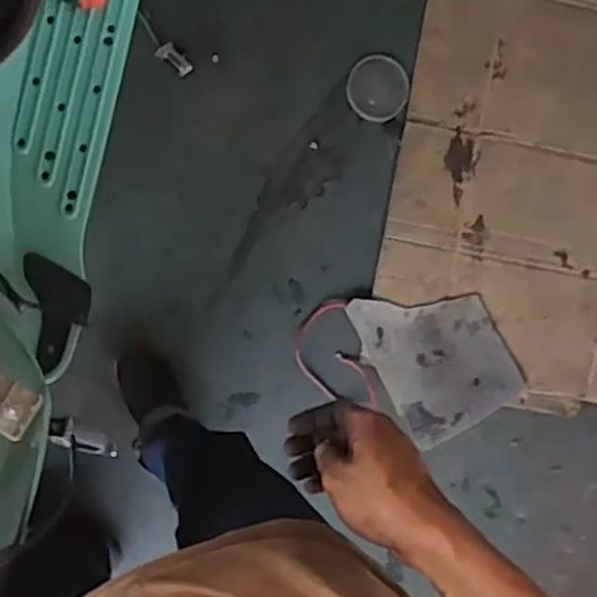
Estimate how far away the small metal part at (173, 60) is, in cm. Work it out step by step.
Opposite edges: (159, 46), (191, 72)
True size ≈ 7.2 cm
Size in the image = √((191 − 159)² + (72 − 46)²) = 41 px
Focal length ≈ 730 px
Depth = focal length × true size / size in the image = 730 × 7.2 / 41 = 128.2 cm
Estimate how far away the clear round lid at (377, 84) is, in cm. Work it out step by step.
Opposite edges: (377, 53), (377, 123)
True size ≈ 13.1 cm
Size in the image = 123 − 53 = 70 px
Depth = focal length × true size / size in the image = 730 × 13.1 / 70 = 136.6 cm
